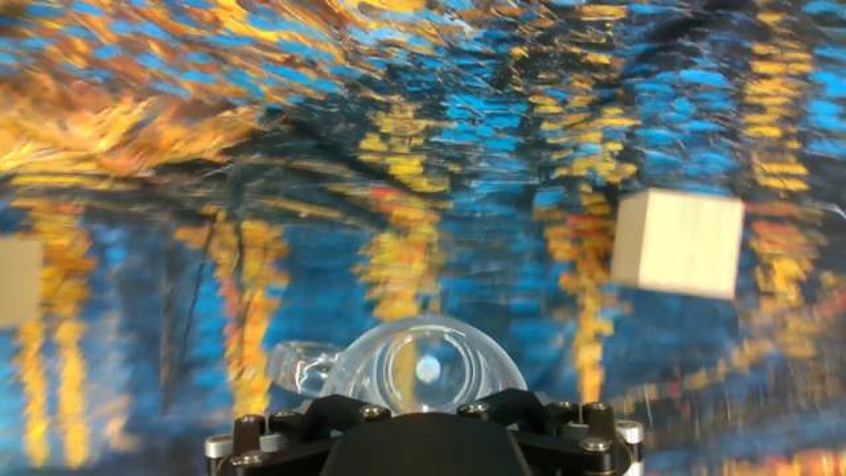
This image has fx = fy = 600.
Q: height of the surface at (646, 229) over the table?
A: around 55 millimetres
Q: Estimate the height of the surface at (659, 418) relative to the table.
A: around 0 millimetres
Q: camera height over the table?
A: around 432 millimetres
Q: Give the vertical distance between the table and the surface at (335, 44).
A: around 0 millimetres
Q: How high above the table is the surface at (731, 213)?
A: around 57 millimetres
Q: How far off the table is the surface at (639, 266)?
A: around 52 millimetres
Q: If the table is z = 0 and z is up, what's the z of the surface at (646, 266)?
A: around 56 millimetres
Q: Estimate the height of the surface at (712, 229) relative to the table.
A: around 57 millimetres
